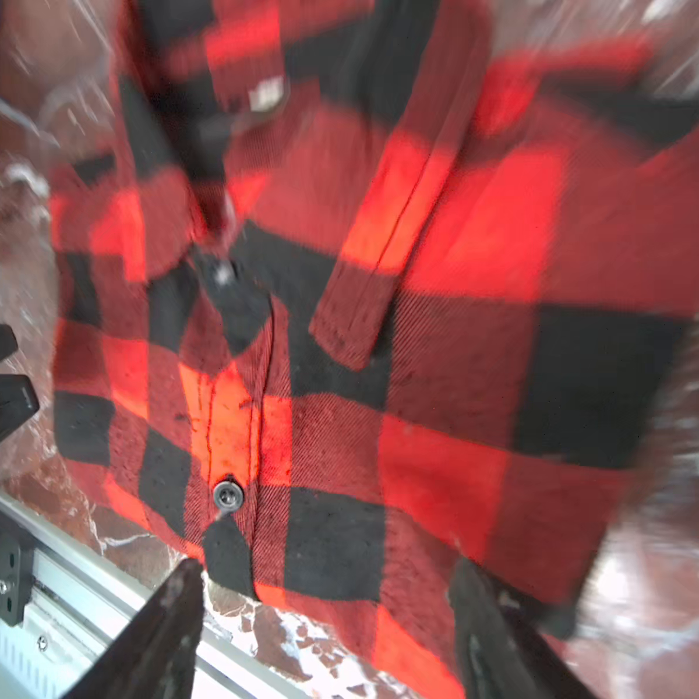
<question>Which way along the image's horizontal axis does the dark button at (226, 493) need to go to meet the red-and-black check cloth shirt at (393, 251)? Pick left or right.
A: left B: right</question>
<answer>B</answer>
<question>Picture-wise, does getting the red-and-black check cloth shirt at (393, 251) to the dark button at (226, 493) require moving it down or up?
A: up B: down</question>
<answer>B</answer>
